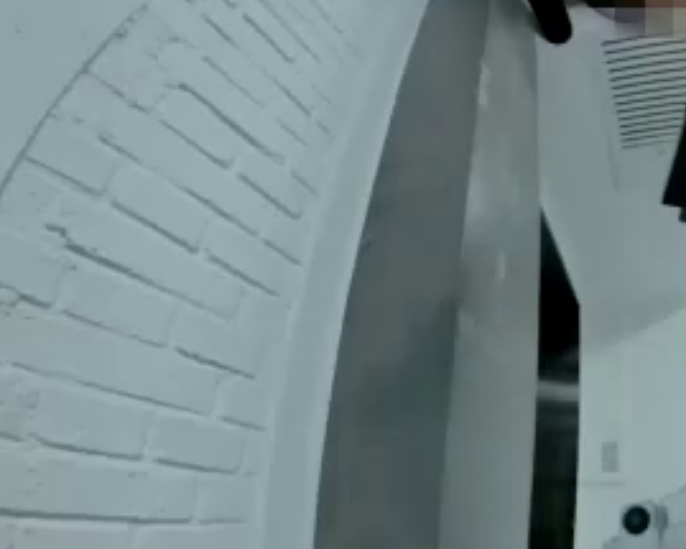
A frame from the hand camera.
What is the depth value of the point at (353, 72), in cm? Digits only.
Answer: 85.0
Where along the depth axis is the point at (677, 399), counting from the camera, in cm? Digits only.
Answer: 238.3
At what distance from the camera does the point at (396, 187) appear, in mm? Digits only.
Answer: 719
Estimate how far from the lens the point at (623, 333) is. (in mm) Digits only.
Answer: 3022
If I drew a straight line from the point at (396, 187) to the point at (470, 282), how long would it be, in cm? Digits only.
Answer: 25.5
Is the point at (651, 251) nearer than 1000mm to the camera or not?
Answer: no
